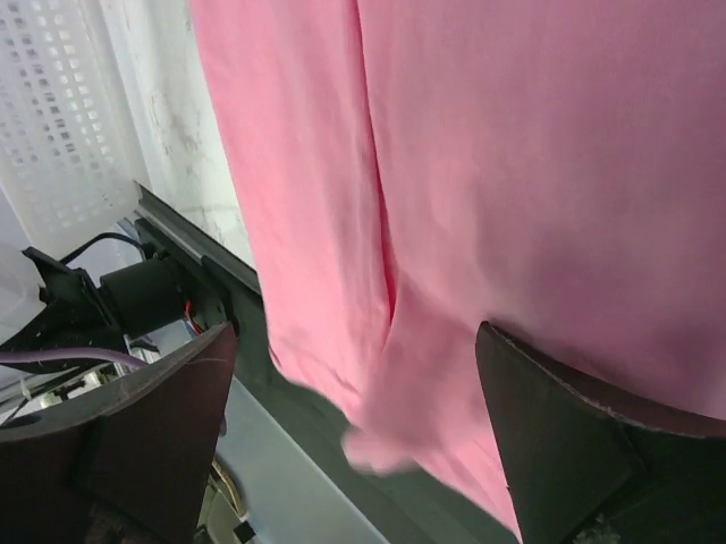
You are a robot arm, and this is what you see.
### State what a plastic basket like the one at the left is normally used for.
It is normally used for holding, storing or carrying things.

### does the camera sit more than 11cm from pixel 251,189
yes

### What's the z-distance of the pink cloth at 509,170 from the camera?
11.8cm

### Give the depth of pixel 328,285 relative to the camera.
19.8cm

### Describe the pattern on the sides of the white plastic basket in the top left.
Grid of small holes

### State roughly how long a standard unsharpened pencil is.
A standard unsharpened pencil is about 19 centimeters (7.5 inches) long.

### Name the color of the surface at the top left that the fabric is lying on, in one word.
White

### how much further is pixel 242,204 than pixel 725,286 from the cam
13.7cm

